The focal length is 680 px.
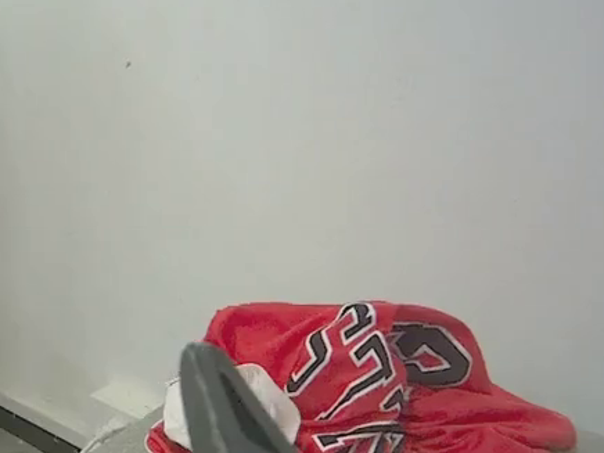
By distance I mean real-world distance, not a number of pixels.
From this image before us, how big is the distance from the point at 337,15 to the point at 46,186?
41.7 centimetres

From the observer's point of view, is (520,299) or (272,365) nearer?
(272,365)

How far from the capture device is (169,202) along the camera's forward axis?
77.6cm

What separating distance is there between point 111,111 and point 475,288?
417 millimetres

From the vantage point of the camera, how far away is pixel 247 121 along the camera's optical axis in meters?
0.714

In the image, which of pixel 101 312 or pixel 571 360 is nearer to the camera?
pixel 571 360

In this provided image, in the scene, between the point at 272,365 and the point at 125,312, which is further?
the point at 125,312

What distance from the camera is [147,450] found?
0.436 meters

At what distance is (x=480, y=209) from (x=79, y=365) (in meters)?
0.549

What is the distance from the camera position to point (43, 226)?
2.837 feet

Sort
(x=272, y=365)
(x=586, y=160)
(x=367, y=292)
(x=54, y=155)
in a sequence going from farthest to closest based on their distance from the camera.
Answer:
(x=54, y=155), (x=367, y=292), (x=586, y=160), (x=272, y=365)

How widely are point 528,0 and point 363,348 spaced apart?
341mm

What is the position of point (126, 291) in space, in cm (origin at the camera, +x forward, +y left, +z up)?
(83.9, 21.3, -8.1)

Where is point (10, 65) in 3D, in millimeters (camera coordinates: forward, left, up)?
(814, 358, 209)

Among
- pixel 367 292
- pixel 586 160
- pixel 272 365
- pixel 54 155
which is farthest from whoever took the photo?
pixel 54 155

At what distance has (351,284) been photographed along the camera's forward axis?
716 mm

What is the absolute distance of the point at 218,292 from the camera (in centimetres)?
78.2

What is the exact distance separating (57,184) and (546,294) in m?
0.541

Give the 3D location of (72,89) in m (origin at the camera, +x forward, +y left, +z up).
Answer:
(0.786, 0.265, 0.167)

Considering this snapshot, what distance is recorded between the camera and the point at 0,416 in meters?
0.997

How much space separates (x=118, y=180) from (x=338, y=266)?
27.3cm

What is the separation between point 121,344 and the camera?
33.98 inches

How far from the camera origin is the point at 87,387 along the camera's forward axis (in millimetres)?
912
